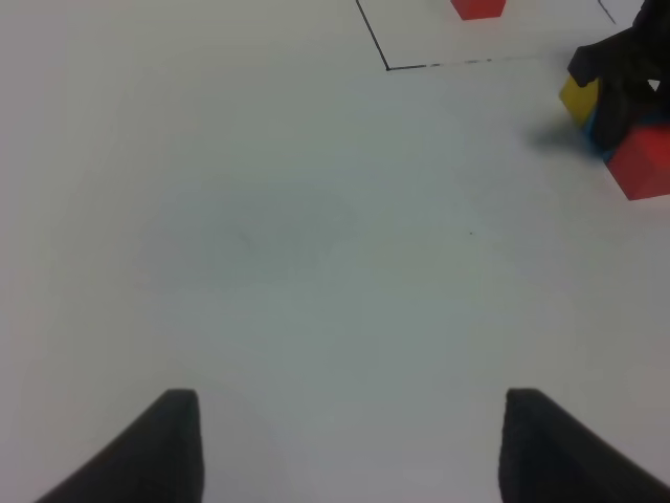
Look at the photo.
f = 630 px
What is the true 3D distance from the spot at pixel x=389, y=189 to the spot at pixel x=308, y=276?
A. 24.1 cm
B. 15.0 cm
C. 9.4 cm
C
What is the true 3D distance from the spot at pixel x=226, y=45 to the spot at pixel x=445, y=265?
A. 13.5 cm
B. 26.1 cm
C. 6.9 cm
B
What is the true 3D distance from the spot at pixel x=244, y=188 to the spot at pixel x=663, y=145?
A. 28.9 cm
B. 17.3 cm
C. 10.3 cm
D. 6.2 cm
A
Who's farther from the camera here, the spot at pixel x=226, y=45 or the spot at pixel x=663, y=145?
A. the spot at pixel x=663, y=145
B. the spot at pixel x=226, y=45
B
